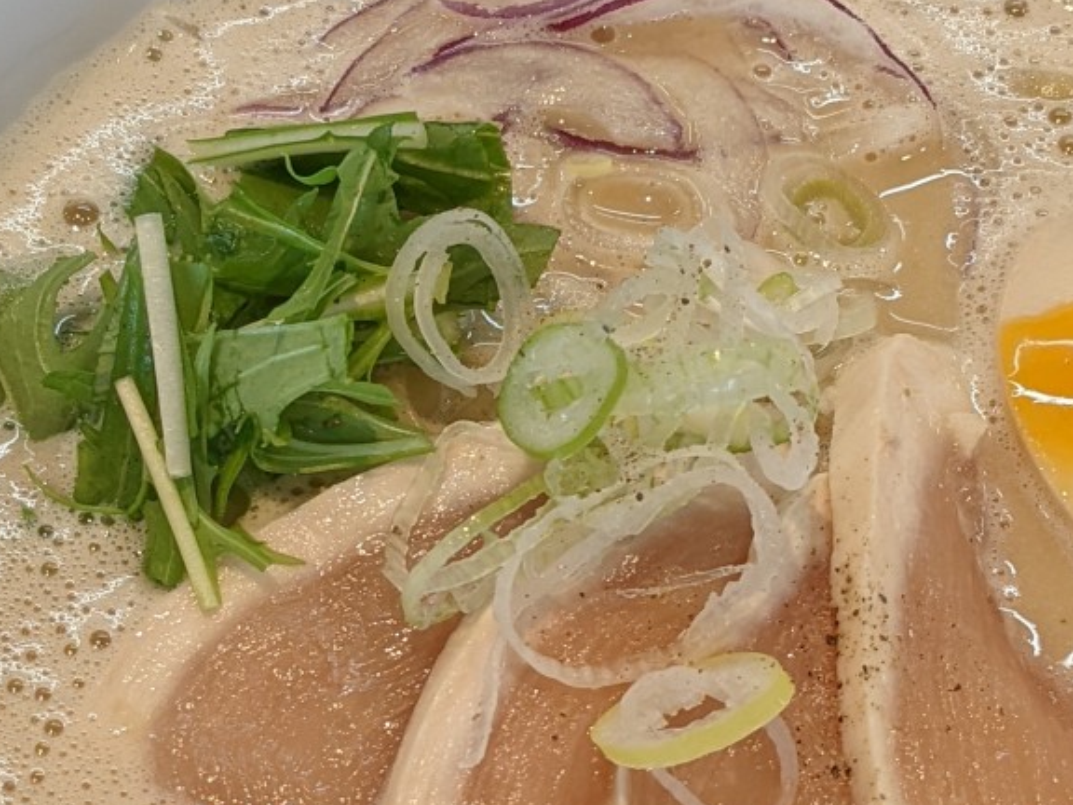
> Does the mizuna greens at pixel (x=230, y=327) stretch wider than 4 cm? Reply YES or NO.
YES
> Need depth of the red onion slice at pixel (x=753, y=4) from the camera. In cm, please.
Measured from the camera, the red onion slice at pixel (x=753, y=4) is 33.9 cm away.
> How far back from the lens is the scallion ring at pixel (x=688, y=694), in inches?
The distance from the camera to the scallion ring at pixel (x=688, y=694) is 10.8 in.
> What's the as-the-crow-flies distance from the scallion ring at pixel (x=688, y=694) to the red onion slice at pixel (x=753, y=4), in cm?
In the real scene, the scallion ring at pixel (x=688, y=694) and the red onion slice at pixel (x=753, y=4) are separated by 9.9 cm, point to point.
